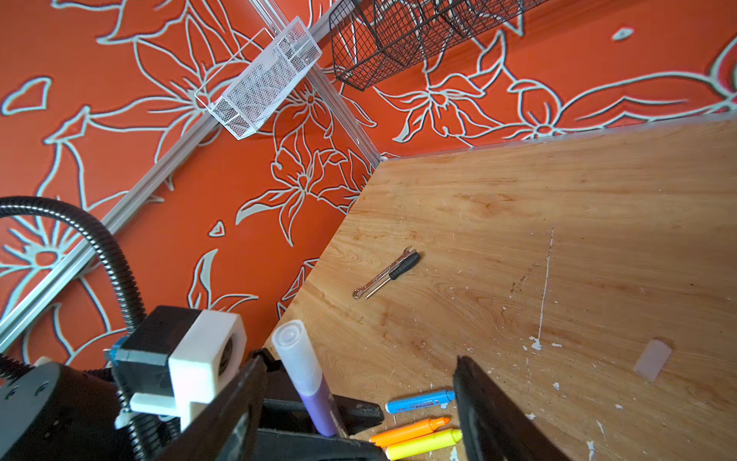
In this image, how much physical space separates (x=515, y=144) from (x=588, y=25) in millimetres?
215

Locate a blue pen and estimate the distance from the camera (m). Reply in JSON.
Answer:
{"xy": [420, 400], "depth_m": 0.365}

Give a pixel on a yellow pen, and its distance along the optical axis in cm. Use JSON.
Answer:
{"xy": [425, 443], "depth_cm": 33.1}

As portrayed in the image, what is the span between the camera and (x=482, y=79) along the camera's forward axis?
0.522 m

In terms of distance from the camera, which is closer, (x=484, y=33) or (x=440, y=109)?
(x=484, y=33)

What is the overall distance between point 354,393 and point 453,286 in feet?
0.799

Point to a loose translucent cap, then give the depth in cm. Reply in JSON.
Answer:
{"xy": [653, 359], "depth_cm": 25.9}

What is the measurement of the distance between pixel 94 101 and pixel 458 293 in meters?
0.752

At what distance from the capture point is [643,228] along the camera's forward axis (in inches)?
13.07

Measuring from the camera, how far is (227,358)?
134 millimetres

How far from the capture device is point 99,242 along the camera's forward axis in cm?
14.2

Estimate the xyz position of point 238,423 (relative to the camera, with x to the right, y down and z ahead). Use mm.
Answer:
(-36, 56, 77)

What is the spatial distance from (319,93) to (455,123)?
1.337 ft

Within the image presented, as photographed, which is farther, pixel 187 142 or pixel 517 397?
pixel 187 142

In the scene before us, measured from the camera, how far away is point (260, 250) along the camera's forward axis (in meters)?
0.711

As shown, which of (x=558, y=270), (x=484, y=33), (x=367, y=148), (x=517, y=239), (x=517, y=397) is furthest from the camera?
(x=367, y=148)

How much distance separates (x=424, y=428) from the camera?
0.341 metres

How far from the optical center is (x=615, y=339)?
28.9 centimetres

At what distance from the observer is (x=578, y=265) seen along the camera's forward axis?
0.352 m

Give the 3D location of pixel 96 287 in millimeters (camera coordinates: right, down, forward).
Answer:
(-526, 120, 515)
